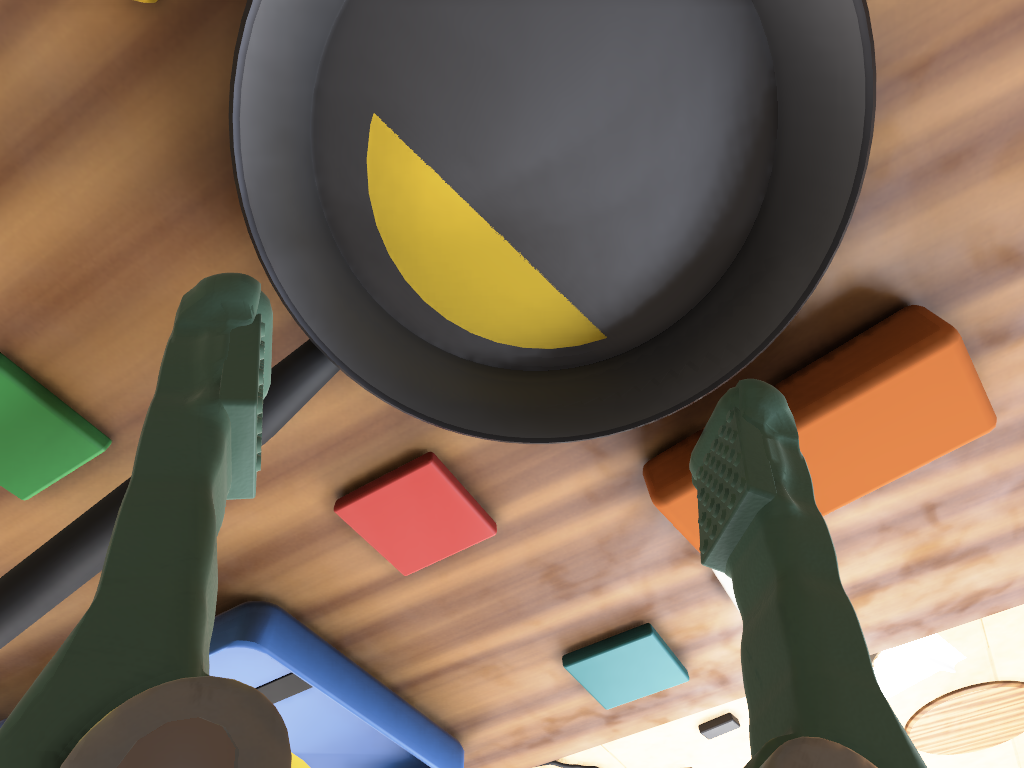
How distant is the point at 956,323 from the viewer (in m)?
0.235

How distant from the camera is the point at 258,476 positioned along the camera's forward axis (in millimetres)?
265

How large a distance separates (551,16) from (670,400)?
0.423ft

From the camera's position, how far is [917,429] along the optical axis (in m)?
0.228

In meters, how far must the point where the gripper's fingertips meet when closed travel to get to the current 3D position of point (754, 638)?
0.072

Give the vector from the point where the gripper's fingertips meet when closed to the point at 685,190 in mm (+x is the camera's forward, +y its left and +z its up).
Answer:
(62, -62, 65)

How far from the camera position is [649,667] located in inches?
13.51

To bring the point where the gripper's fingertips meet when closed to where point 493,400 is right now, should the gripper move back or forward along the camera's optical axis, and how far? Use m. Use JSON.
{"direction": "forward", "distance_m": 0.087}

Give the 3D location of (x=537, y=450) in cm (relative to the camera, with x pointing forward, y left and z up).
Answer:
(26.3, -1.2, -3.0)

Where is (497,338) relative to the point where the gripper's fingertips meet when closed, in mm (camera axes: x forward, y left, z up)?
(90, 3, 17)

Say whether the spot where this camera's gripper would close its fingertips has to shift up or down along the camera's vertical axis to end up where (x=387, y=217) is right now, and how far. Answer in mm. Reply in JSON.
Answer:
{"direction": "up", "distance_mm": 56}

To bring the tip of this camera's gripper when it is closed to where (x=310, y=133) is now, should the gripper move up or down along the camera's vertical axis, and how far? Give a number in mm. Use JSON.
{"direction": "up", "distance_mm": 79}

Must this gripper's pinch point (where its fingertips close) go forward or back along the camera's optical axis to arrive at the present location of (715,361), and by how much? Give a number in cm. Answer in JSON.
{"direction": "forward", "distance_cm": 7.1}

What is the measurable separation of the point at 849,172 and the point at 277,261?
0.172 m

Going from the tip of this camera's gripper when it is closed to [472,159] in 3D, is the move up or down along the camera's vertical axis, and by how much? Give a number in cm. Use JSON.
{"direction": "up", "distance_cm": 7.3}

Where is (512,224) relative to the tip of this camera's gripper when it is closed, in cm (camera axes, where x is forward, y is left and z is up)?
(6.6, -0.3, 5.5)

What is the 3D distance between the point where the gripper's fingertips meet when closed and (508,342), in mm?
93

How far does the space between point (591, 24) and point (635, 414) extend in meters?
0.127

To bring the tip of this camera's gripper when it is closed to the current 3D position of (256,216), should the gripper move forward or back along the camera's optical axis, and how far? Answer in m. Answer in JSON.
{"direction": "forward", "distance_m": 0.033}

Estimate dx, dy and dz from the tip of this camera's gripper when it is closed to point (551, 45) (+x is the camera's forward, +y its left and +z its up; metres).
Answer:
(0.038, -0.014, 0.101)
